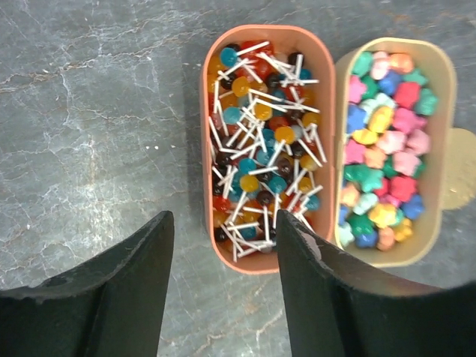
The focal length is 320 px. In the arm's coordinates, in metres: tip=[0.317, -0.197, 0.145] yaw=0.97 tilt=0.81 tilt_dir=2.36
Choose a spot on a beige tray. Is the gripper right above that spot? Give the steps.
Beige tray: at (453, 177)
Going straight down, the gripper lands at: (196, 185)
Error right in the image ≈ 0.253 m
Error up in the image ≈ 0.001 m
Image right, in the arm's axes = (cos(yaw), sin(yaw)) = (cos(0.97), sin(0.97)) = (0.565, 0.825)
Image up, in the arm's axes = (-sin(yaw), cos(yaw)) = (-0.825, 0.565)
Move = error right × image right + error up × image up = 0.253 × (0.565, 0.825) + 0.001 × (-0.825, 0.565) = (0.142, 0.209) m
Target = tip + move = (0.317, -0.197) + (0.142, 0.209) = (0.459, 0.012) m
Length of the move = √(0.142² + 0.209²) = 0.253 m
Lined up (within 0.02 m)? 0.253 ≥ 0.02, so no
